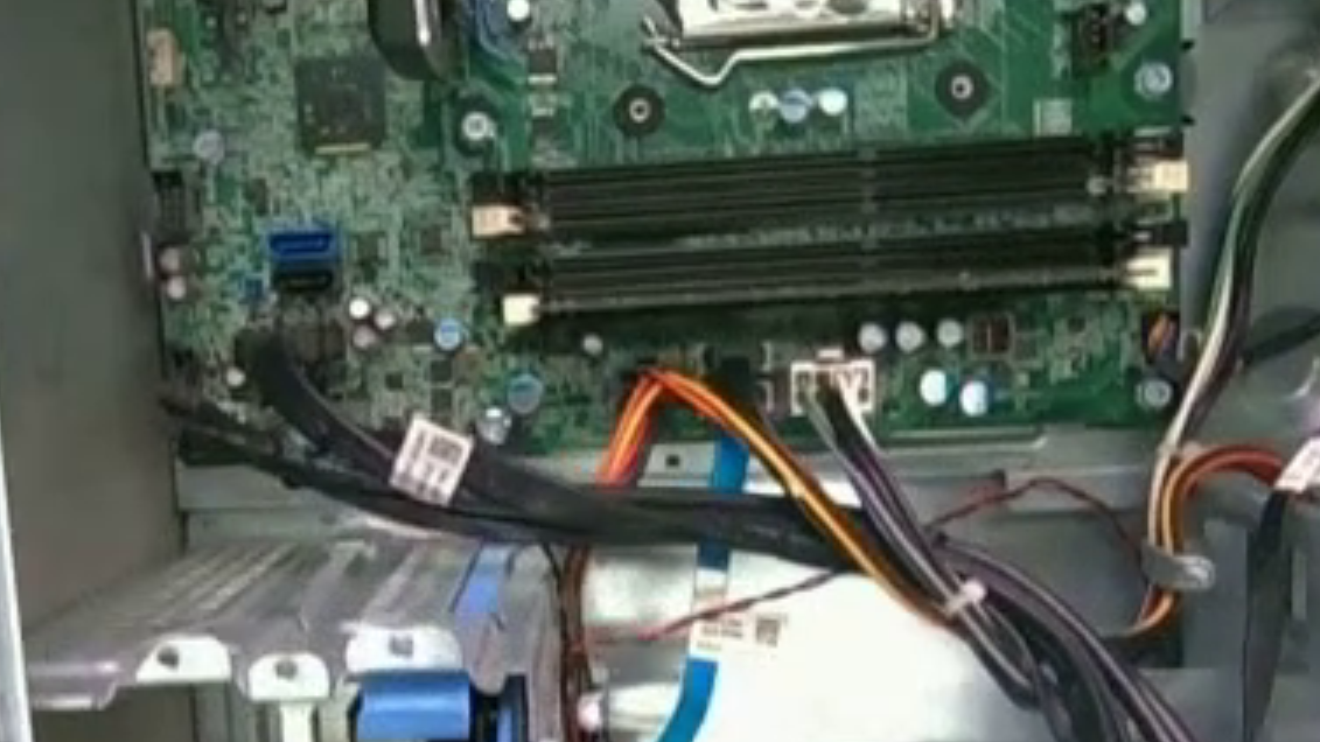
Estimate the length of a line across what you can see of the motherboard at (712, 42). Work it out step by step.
Real size: about 24.7 cm
Edges: (145, 42), (1181, 42)
Size in the image = 1181 - 145 = 1036 px
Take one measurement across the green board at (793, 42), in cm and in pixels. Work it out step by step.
Real size: about 24.5 cm
Edges: (148, 42), (1178, 42)
Size in the image = 1178 - 148 = 1030 px
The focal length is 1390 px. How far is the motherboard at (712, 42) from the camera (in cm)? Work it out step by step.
Distance from the camera = focal length * real size / size in the image = 1390 * 24.7 / 1036 = 33.1 cm
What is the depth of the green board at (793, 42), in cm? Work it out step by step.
Distance from the camera = focal length * real size / size in the image = 1390 * 24.5 / 1030 = 33.1 cm
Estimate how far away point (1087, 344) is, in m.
0.333
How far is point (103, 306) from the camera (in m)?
0.313
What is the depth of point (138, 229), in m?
0.339
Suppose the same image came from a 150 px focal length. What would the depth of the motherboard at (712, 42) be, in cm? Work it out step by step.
Distance from the camera = focal length * real size / size in the image = 150 * 24.7 / 1036 = 3.6 cm
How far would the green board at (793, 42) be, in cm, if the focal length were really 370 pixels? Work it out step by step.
Distance from the camera = focal length * real size / size in the image = 370 * 24.5 / 1030 = 8.8 cm
